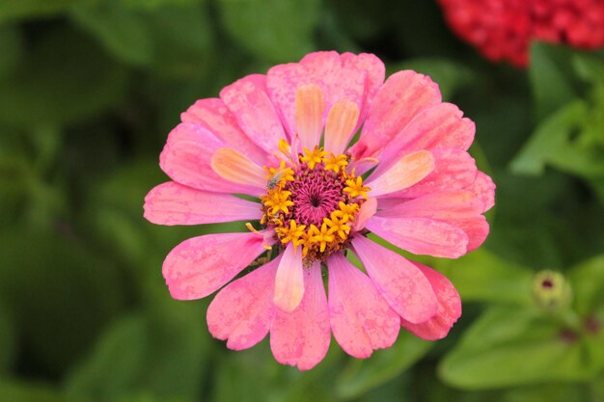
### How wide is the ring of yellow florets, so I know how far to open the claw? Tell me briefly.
That'd be about 2.0 cm.

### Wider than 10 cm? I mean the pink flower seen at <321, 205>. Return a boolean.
false

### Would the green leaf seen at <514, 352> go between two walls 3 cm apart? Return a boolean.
true

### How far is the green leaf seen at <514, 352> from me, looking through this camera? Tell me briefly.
29.9 cm.

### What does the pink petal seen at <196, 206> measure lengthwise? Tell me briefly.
2.3 cm.

